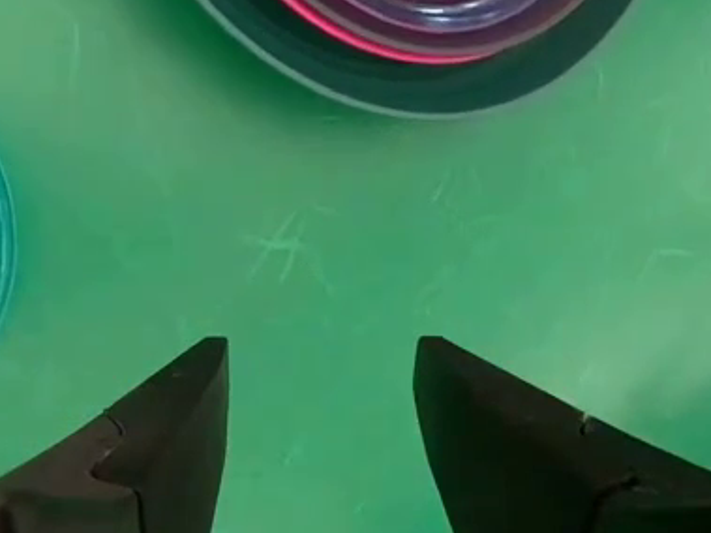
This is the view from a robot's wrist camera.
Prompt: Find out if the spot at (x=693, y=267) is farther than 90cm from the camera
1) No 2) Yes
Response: 1)

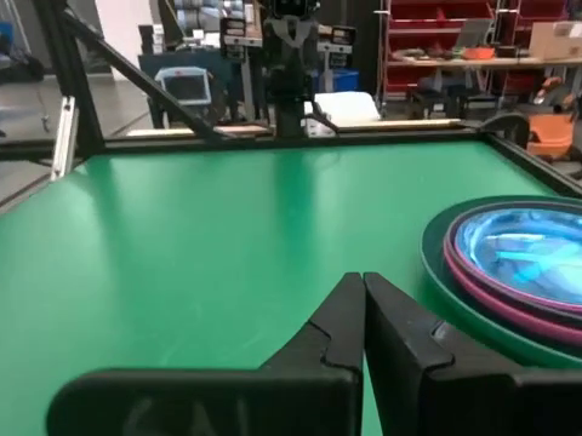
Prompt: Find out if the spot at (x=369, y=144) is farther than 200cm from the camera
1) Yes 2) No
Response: 2)

